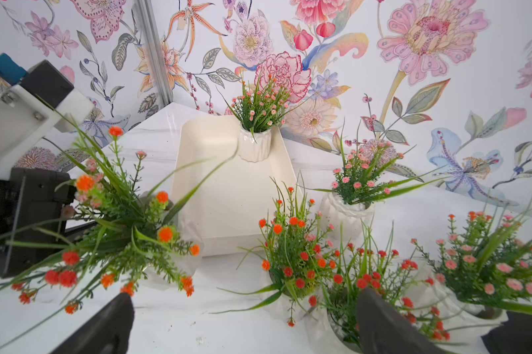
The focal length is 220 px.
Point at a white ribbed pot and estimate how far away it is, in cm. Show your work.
Pixel: (254, 148)
Endpoints: (238, 144), (270, 145)
Apparent span = √((270 − 238)² + (145 − 144)²) = 32 px
Physical span ≈ 8.3 cm
Depth = focal length × physical span / apparent span = 220 × 8.3 / 32 = 57.1 cm
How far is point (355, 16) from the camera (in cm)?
44.2
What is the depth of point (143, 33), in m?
0.694
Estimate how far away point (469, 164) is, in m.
0.490
